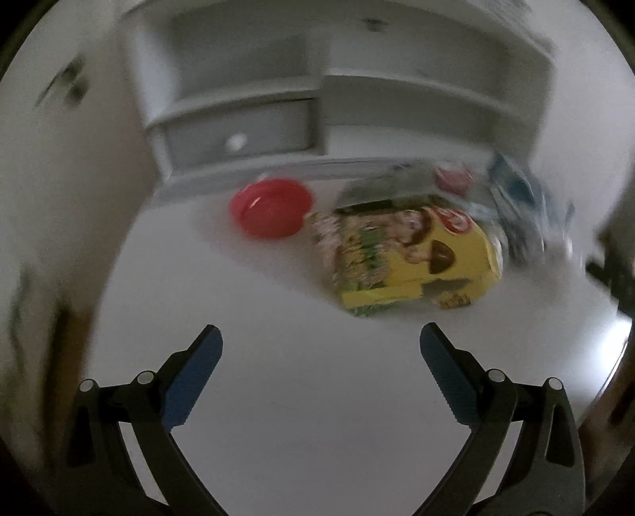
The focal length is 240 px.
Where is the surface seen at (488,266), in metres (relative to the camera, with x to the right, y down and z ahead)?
(0.146, 0.005, 0.169)

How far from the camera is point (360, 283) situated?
197mm

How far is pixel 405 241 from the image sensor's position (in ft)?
0.619

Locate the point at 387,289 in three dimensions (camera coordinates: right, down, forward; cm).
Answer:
(5.8, 2.3, 19.3)

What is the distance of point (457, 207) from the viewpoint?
21.0 cm

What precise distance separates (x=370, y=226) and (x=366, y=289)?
0.171 ft

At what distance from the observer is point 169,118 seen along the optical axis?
0.262m

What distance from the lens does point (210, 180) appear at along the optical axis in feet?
1.052

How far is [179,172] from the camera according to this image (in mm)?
332

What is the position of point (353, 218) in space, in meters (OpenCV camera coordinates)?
(0.032, -0.036, 0.206)

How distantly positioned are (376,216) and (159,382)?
0.620ft

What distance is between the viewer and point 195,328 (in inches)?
8.04

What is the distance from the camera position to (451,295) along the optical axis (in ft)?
0.642

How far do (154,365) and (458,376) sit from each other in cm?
24.0

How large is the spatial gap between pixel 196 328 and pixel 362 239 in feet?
0.565

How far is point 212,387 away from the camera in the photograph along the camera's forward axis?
6.78 inches
